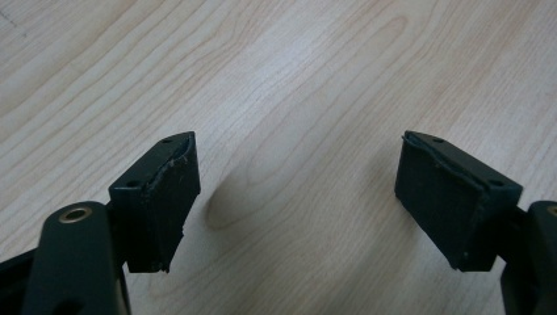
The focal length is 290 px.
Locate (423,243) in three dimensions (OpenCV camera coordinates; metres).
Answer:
(0.049, 0.029, 0.097)

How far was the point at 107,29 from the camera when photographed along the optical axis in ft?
0.479

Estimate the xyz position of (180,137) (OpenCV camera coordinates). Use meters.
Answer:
(-0.031, -0.007, 0.090)

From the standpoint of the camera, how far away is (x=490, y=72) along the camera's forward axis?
0.385 ft

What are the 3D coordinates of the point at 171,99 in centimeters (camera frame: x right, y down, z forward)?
(-4.8, -2.6, 12.7)

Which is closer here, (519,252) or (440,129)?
(519,252)

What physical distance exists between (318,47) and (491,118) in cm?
7.6

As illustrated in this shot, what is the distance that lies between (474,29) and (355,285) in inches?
4.77

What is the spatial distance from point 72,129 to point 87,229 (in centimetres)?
8.8

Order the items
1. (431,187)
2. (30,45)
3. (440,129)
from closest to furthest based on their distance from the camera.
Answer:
1. (431,187)
2. (440,129)
3. (30,45)

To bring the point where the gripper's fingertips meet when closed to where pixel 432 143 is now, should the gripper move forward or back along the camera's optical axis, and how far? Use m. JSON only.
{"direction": "back", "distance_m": 0.028}

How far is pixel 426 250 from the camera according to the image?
0.096 m

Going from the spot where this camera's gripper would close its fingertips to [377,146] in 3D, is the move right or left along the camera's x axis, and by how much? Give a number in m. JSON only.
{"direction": "right", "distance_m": 0.034}

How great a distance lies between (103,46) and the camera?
0.142m

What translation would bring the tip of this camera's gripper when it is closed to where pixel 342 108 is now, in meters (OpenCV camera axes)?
(0.021, -0.016, 0.010)

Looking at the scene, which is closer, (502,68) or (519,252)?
(519,252)

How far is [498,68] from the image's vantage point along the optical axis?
0.118 metres

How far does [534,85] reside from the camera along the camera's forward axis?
114 millimetres

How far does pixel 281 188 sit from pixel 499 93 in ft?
0.313

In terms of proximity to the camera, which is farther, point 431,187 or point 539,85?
point 539,85

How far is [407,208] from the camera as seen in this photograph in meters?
0.095

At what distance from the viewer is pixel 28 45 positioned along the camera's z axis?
0.482ft

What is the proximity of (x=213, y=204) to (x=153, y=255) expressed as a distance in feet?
0.134

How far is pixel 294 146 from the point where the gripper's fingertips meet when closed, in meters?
0.006

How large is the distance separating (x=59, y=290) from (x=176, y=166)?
0.038 metres

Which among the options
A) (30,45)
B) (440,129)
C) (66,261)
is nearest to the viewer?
(66,261)

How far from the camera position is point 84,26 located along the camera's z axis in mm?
148
